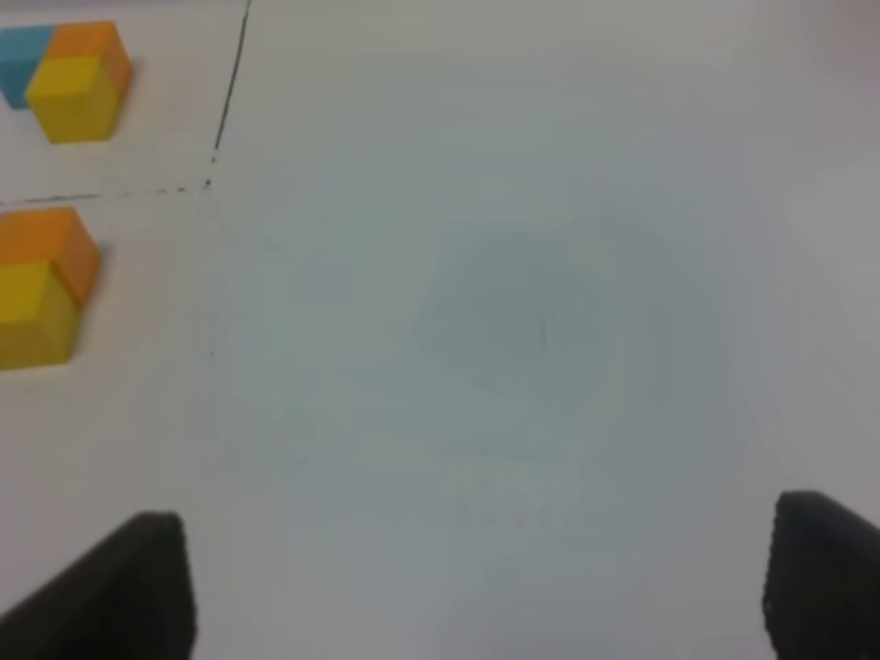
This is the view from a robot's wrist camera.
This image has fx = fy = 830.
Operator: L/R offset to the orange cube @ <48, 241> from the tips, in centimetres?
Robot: left 21.3 centimetres
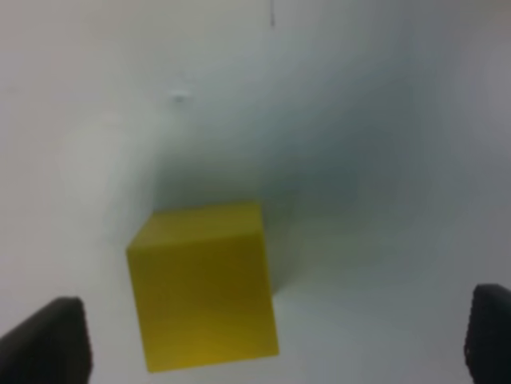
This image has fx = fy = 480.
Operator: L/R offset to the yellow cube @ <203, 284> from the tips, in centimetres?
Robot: left 1.9 centimetres
